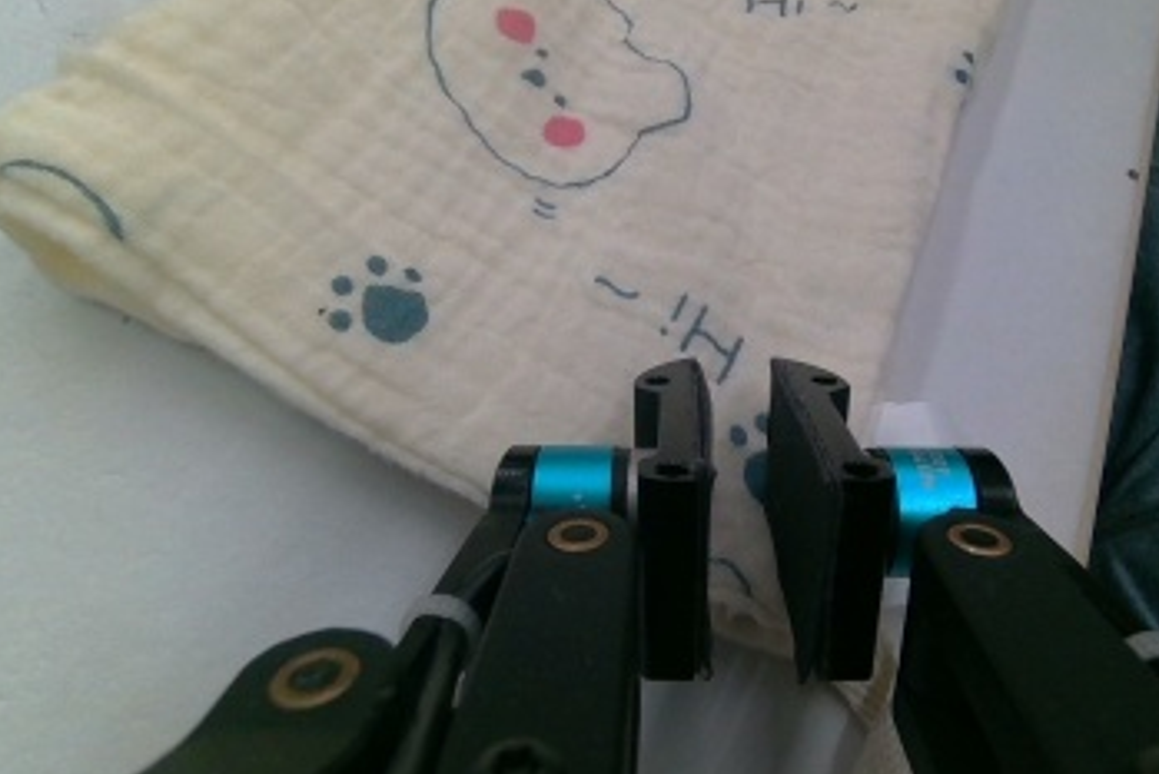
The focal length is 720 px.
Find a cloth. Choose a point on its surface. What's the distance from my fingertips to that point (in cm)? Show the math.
Where the fingertips would meet: pixel (726, 436), depth ~ 11.4 cm
Cloth: pixel (509, 240), depth ~ 13.1 cm
Forward = object depth - fingertip depth = 13.1 - 11.4 = 1.7 cm
Right of the fingertips ~ -3.8 cm
Down from the fingertips ~ -3.4 cm
Total distance = sqrt(forward**2 + right**2 + down**2) = sqrt(1.7**2 + (-3.8)**2 + (-3.4)**2) = 5.4 cm
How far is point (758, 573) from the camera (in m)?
0.09
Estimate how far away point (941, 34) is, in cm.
17.8
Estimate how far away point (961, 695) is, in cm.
6.2
